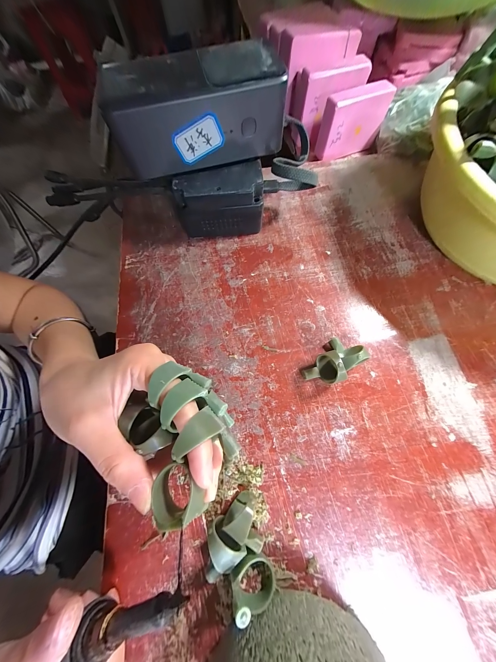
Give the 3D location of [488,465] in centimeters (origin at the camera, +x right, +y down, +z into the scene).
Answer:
(17.5, 9.8, 15.6)

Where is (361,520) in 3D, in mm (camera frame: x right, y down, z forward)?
(78, 131, 149)

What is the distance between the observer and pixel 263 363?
0.603 ft

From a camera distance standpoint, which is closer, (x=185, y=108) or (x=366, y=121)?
(x=185, y=108)

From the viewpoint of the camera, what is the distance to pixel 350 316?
0.19 metres

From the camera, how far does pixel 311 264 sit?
212 mm

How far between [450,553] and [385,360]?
0.13 m

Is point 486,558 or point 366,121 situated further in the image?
point 366,121

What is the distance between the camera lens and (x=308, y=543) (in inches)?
5.73

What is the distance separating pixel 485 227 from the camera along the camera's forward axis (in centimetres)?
15.0

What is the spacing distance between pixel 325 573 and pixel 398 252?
0.873 ft

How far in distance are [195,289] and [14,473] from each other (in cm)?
24.8

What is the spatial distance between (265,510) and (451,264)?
10.68 inches

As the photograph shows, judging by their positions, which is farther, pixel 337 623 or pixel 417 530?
pixel 417 530

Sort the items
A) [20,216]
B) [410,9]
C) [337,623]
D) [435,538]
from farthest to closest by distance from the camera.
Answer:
1. [20,216]
2. [410,9]
3. [435,538]
4. [337,623]

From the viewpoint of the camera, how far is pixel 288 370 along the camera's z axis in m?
0.18

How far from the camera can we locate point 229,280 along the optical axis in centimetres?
21.0

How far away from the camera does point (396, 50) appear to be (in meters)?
0.28

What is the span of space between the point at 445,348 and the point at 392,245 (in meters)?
0.11

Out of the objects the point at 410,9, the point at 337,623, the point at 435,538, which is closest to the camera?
the point at 337,623

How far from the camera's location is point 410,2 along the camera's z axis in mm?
226

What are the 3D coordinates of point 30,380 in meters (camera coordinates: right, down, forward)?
(-0.248, 0.057, 0.245)

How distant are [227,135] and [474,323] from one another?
260 mm
